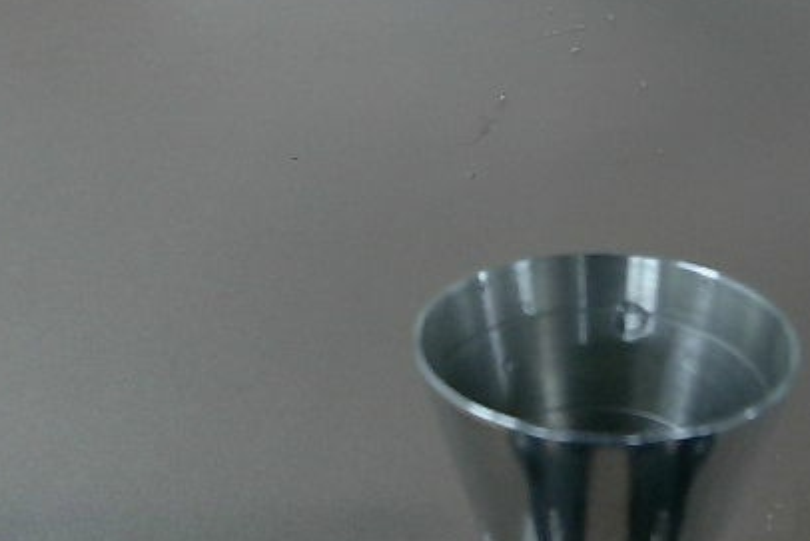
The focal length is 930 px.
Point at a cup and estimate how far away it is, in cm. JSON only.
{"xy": [607, 386], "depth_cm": 13.2}
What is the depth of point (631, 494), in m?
0.100
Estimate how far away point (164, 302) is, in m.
0.402
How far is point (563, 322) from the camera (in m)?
0.133
